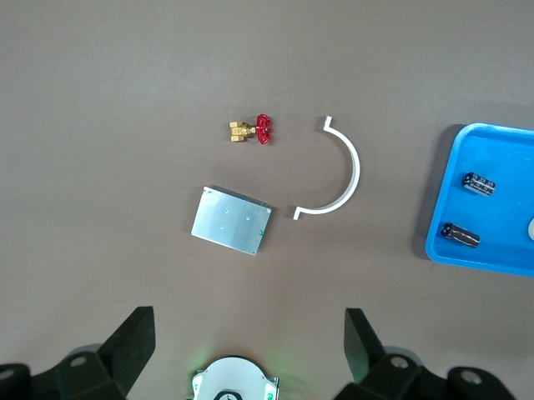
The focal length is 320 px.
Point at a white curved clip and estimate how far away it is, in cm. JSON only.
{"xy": [355, 178], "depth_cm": 58.8}
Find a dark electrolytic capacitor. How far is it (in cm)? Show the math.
Location: (451, 231)
Edge pixels: (443, 228), (478, 243)
Size in the image = sqrt((478 - 443)^2 + (243 - 228)^2) = 38 px
Real size: about 6.9 cm
Depth = focal length * real size / size in the image = 320 * 6.9 / 38 = 58.1 cm
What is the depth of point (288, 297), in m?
0.677
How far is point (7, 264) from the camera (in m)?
0.687
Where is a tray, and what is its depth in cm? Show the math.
Location: (494, 152)
Edge pixels: (478, 269), (500, 126)
Size in the image = sqrt((500 - 478)^2 + (269 - 126)^2) = 145 px
Real size: about 26.4 cm
Depth = focal length * real size / size in the image = 320 * 26.4 / 145 = 58.3 cm
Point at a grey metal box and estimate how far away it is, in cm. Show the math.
Location: (230, 220)
Edge pixels: (198, 208), (265, 230)
Size in the image = sqrt((265 - 198)^2 + (230 - 208)^2) = 71 px
Real size: about 13.2 cm
Depth = focal length * real size / size in the image = 320 * 13.2 / 71 = 59.5 cm
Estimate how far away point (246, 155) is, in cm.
61.1
